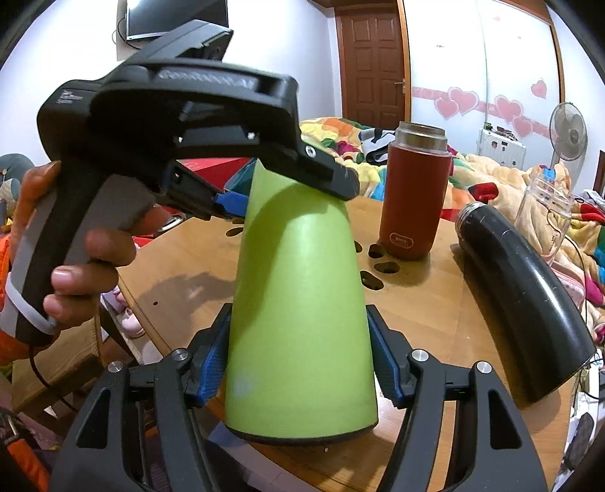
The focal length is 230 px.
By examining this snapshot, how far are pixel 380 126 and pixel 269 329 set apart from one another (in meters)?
2.91

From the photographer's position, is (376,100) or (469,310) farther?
(376,100)

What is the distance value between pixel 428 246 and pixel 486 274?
6.7 cm

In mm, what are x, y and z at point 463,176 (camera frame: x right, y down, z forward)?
(514, -232, 561)

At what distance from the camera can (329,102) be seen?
236.4 cm

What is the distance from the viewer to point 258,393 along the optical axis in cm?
6.8

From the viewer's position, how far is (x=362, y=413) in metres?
0.07

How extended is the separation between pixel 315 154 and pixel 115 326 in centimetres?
62.4

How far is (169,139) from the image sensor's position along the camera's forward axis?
0.240 feet

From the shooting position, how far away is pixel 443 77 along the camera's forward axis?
4.106ft

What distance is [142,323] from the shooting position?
0.17 meters

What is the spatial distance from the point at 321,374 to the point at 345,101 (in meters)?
3.04

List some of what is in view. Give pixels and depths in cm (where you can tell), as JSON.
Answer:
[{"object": "black flask", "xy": [530, 298]}, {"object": "red flask", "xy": [414, 193], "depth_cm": 17.5}, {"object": "green cup", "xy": [302, 302], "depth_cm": 8.5}, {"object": "round wooden table", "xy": [428, 313], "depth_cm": 15.9}]

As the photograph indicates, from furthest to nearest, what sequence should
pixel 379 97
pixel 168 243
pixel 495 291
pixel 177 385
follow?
1. pixel 379 97
2. pixel 168 243
3. pixel 495 291
4. pixel 177 385

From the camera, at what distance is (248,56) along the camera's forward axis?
4.158ft

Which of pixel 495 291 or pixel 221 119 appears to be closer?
pixel 221 119

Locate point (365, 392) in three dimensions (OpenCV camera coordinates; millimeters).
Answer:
(25, 51, 71)

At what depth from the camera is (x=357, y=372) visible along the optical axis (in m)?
0.07
